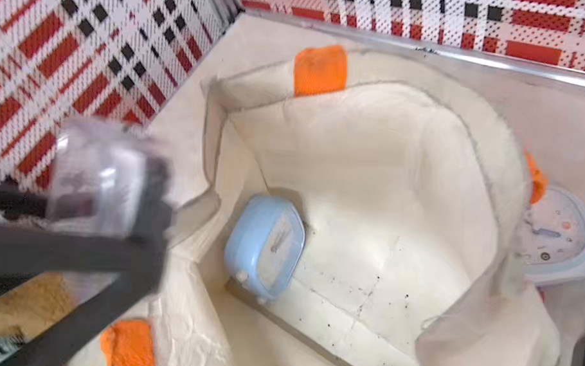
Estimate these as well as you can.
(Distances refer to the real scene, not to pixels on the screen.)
### What is the Euclidean distance between point <93, 45> and point <6, 123>?
Best guess: 0.163 m.

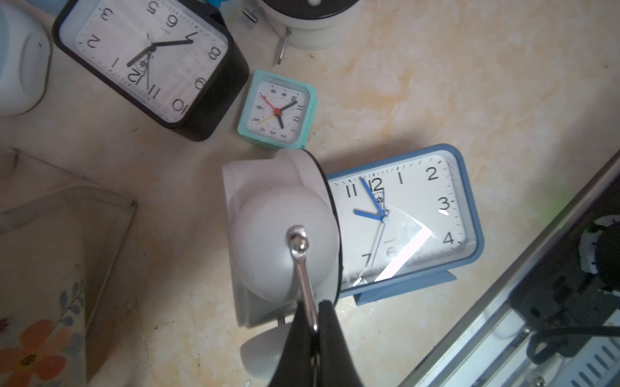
### What is the Euclidean distance between point <363, 98> and point <103, 371>?
Best guess: 0.373 m.

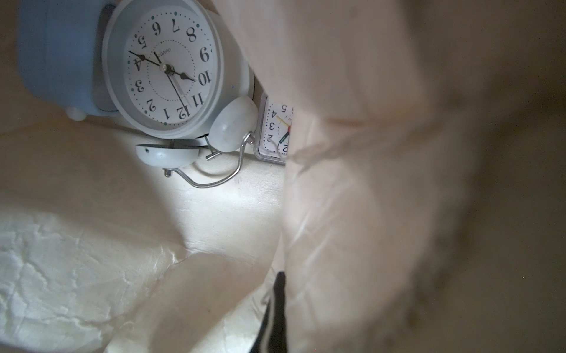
### What is the Euclidean distance between point <176, 48> and point <186, 112>?
Best guess: 0.051 m.

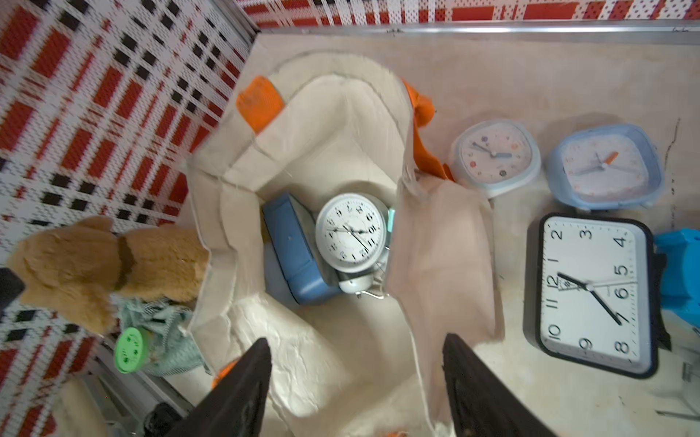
### What is the Euclidean distance between point <169, 200> and point <501, 410>?
Best guess: 0.713 m.

